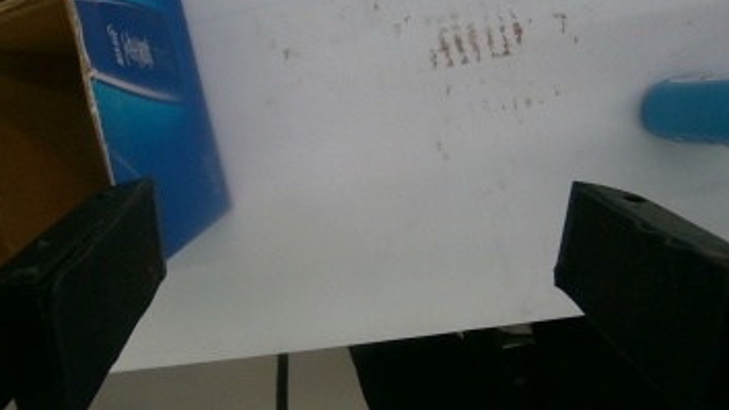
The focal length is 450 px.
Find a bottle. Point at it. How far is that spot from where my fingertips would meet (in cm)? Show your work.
Where the fingertips would meet: at (351, 197), depth ≈ 11.4 cm
Bottle: at (697, 110), depth ≈ 28.5 cm
Forward = object depth - fingertip depth = 28.5 - 11.4 = 17.1 cm
Right of the fingertips ≈ 23.6 cm
Down from the fingertips ≈ -4.4 cm
Total distance = √(forward² + right² + down²) = √(17.1² + 23.6² + (-4.4)²) = 29.5 cm
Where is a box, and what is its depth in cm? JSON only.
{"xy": [9, 106], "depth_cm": 28.4}
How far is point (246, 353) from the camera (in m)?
0.41
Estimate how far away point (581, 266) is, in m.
0.09
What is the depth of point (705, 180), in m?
0.35
